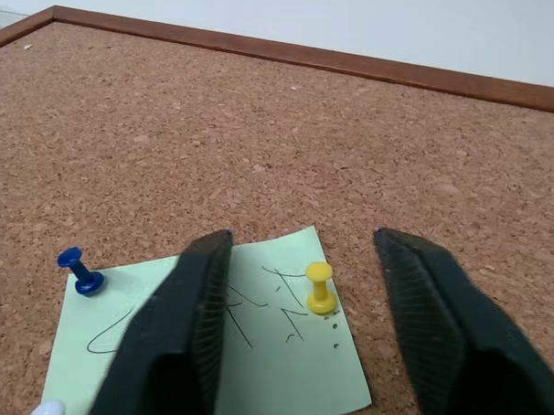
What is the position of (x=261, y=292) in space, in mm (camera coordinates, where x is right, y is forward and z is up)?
(-4, 99, -24)

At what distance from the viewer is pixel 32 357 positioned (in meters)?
0.09

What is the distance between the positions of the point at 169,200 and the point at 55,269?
4.1 cm

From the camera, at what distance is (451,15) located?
0.24 metres

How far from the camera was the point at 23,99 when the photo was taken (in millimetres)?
172

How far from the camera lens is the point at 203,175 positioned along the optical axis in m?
0.13

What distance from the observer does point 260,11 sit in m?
0.26

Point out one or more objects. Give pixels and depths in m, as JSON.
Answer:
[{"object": "yellow pin", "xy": [320, 286], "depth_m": 0.090}, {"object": "note", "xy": [263, 373], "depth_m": 0.085}]

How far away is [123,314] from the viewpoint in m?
0.10

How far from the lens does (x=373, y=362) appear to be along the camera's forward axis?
8.7 centimetres

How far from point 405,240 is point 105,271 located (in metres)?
0.09

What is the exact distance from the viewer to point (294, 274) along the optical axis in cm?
10.3

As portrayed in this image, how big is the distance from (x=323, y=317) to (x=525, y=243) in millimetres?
66

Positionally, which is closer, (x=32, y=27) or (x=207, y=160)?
(x=207, y=160)

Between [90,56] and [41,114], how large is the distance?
5.8cm

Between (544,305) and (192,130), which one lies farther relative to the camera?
(192,130)

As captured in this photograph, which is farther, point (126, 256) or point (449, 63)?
point (449, 63)

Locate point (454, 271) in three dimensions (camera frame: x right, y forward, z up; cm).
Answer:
(3.9, 8.0, -1.4)
